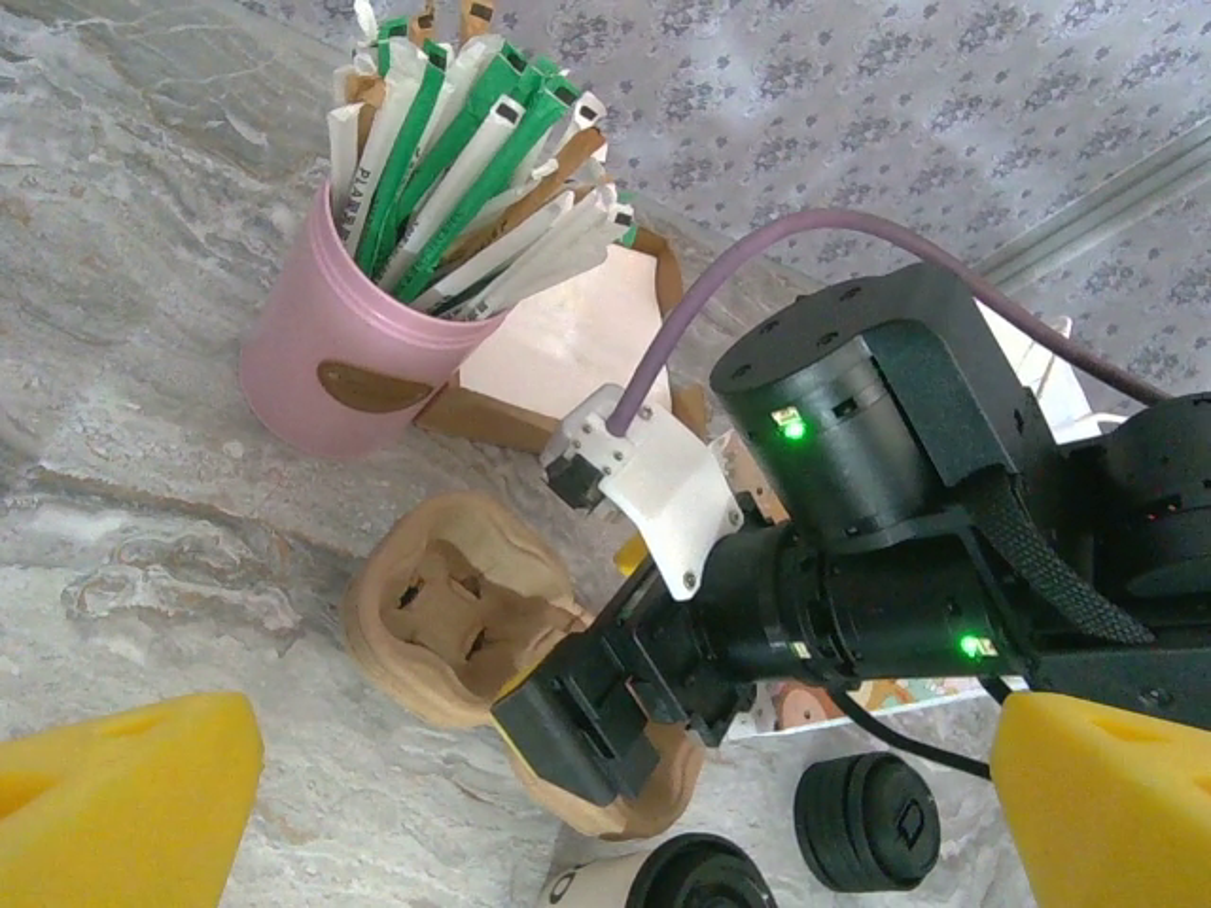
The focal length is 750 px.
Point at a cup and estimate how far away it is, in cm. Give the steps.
Location: (343, 364)
Edge pixels: (273, 290), (426, 401)
Span in the image = sqrt((426 - 273)^2 + (401 - 290)^2) = 189 px
True span: about 9.3 cm
Depth = focal length * true span / span in the image = 750 * 9.3 / 189 = 36.9 cm
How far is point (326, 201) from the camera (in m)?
0.318
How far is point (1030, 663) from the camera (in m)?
0.193
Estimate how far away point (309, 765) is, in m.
0.368
